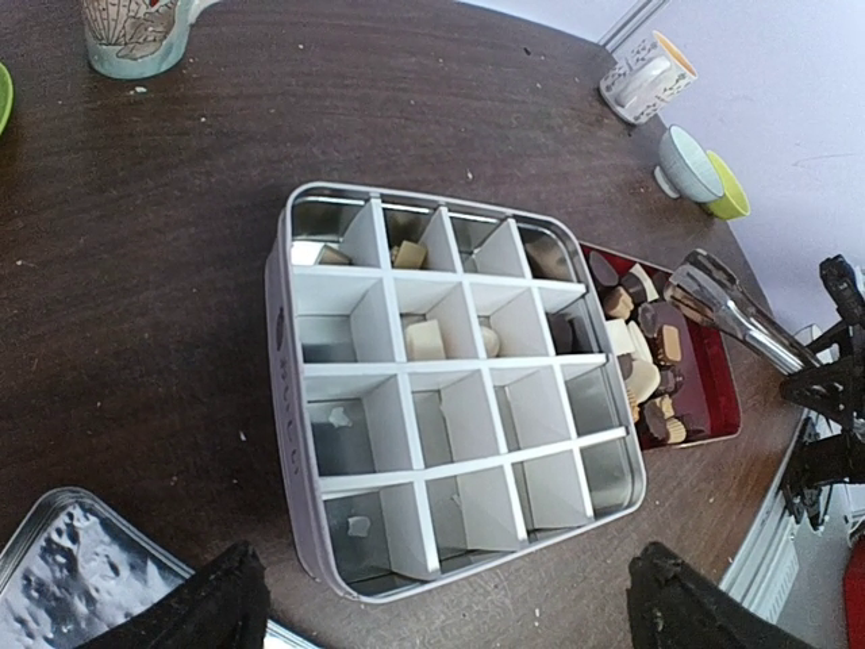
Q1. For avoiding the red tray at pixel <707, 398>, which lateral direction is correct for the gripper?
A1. left

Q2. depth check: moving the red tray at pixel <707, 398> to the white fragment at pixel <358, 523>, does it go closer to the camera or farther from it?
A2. closer

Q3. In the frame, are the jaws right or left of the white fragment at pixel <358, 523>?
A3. right

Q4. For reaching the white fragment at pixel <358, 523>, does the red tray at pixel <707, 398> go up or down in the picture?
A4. down

